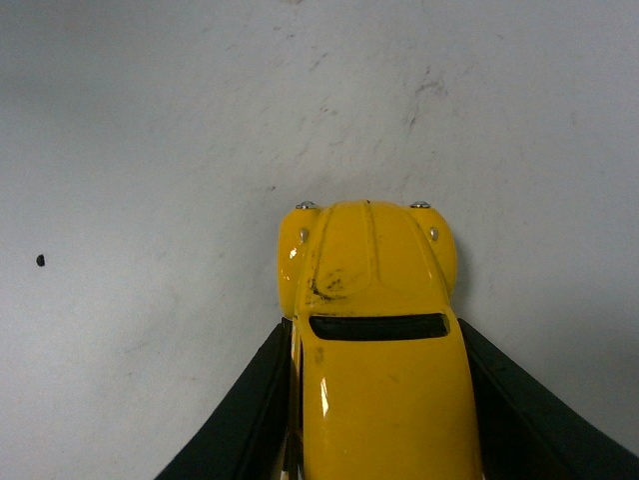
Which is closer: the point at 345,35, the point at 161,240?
point at 161,240

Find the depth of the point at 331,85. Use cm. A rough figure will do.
14

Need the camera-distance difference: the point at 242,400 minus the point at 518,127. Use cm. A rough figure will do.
-7

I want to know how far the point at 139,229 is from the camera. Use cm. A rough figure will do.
12

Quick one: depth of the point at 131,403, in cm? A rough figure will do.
11

